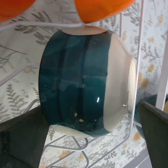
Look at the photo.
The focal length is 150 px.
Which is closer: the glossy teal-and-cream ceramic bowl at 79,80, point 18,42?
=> That's the glossy teal-and-cream ceramic bowl at 79,80.
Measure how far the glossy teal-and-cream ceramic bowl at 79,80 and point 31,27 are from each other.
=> Roughly 11.7cm.
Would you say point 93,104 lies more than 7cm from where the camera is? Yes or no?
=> yes
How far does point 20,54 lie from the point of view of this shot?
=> I'd say 18.3cm.
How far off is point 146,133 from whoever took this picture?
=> 12.2cm from the camera.
